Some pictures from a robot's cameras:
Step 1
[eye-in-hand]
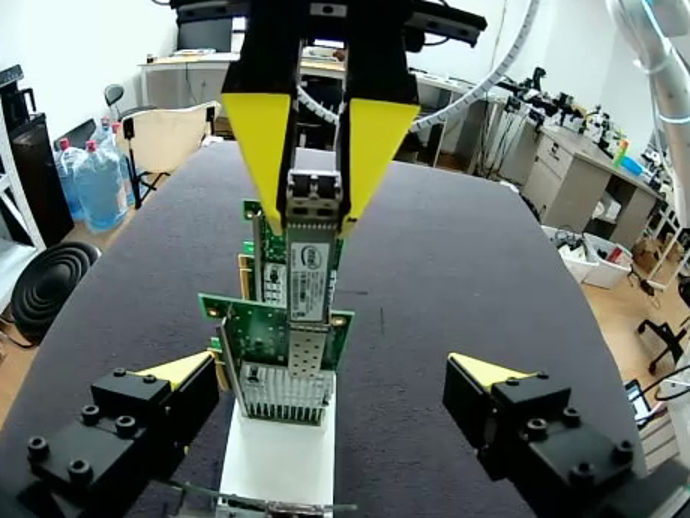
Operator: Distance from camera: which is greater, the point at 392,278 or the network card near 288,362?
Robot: The point at 392,278.
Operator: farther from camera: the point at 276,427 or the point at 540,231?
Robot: The point at 540,231.
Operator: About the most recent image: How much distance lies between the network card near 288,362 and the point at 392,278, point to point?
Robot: 23.6 cm.
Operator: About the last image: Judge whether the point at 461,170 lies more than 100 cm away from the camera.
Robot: Yes.
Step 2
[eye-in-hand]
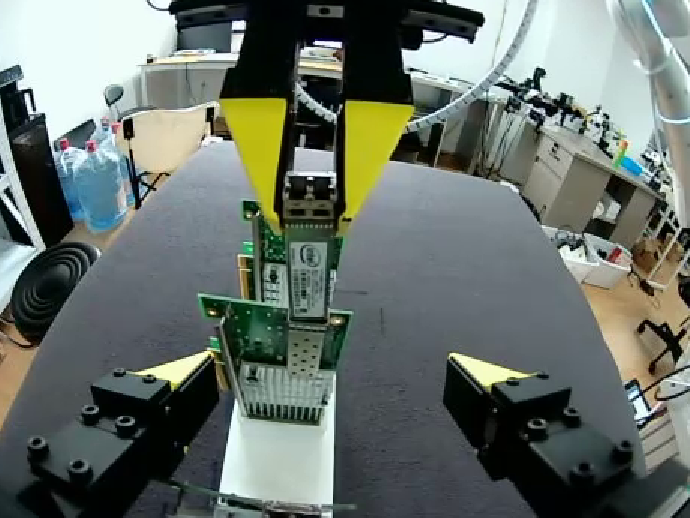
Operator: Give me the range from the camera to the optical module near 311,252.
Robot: 11.0 cm.
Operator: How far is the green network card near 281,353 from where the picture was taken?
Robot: 14.8 cm.
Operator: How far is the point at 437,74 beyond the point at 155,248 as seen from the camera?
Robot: 206.6 cm.
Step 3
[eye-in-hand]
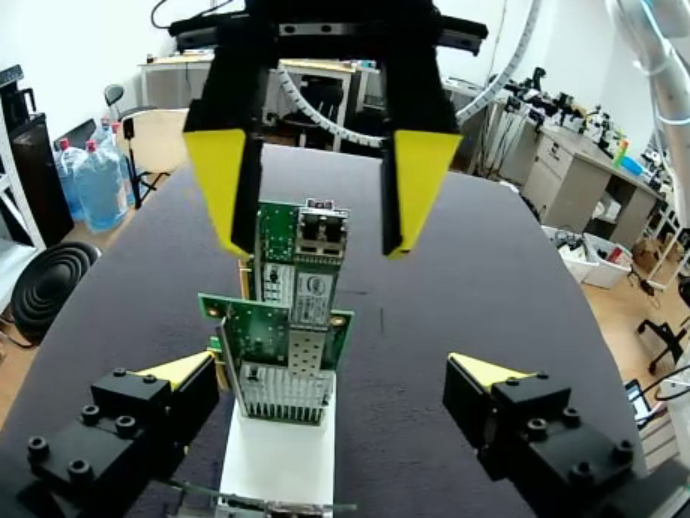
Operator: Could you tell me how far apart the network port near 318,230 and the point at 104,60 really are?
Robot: 263.4 cm.
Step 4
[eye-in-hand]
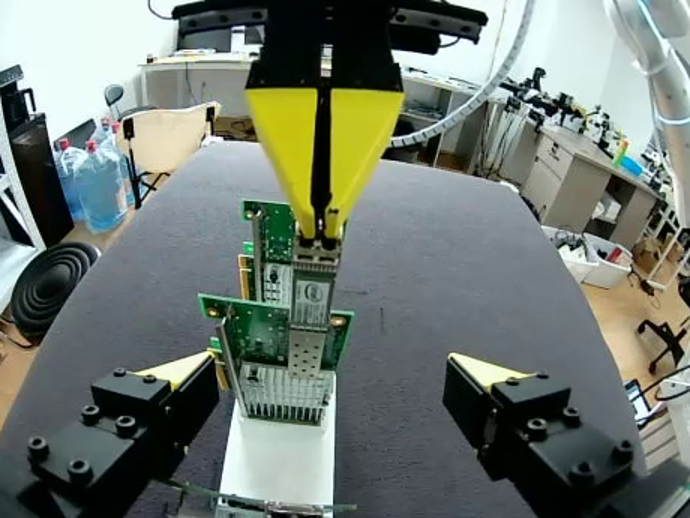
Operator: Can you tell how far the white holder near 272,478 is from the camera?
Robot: 17.8 cm.
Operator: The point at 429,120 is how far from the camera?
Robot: 228.3 cm.
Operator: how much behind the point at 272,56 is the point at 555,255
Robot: 36.8 cm.
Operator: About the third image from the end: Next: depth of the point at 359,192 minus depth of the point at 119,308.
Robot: -15.2 cm.
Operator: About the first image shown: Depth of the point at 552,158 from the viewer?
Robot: 156.7 cm.
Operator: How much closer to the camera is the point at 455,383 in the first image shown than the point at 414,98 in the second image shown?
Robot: 235.6 cm.
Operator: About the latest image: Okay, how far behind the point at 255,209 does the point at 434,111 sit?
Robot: 222.0 cm.
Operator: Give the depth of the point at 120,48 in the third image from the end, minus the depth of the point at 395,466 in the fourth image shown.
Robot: 136.1 cm.
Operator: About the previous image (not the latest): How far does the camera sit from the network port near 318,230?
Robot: 10.1 cm.
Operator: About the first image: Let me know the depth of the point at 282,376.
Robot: 15.9 cm.
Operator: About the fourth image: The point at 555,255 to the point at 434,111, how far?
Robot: 233.2 cm.
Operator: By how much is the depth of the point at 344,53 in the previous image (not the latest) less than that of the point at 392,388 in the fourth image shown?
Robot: 14.5 cm.
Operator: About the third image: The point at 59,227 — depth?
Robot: 120.9 cm.
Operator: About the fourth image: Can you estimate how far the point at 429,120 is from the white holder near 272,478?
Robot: 255.3 cm.
